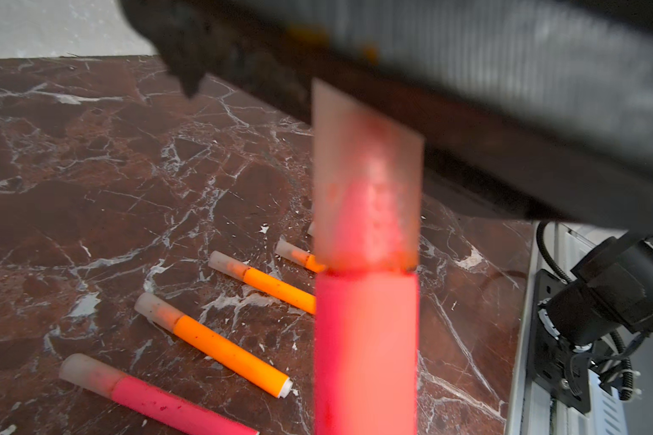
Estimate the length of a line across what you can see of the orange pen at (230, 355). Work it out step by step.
Actual size ≈ 13.4 cm
Opposite edges: (138, 298), (289, 391)
Size in the image = √((289 - 138)² + (391 - 298)²) = 177 px
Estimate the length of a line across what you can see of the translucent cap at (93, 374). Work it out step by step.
Actual size ≈ 3.7 cm
Opposite edges: (63, 362), (115, 384)
Size in the image = √((115 - 63)² + (384 - 362)²) = 56 px
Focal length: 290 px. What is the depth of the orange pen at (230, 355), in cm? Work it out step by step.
Depth = focal length · actual size / size in the image = 290 · 13.4 / 177 = 22.0 cm
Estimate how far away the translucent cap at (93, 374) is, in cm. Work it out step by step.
Depth = focal length · actual size / size in the image = 290 · 3.7 / 56 = 19.2 cm
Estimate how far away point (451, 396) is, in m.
0.271
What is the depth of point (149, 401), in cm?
18.4
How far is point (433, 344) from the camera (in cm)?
30.3
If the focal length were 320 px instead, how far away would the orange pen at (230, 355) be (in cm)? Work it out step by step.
Depth = focal length · actual size / size in the image = 320 · 13.4 / 177 = 24.2 cm
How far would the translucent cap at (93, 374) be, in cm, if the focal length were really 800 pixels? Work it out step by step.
Depth = focal length · actual size / size in the image = 800 · 3.7 / 56 = 52.9 cm
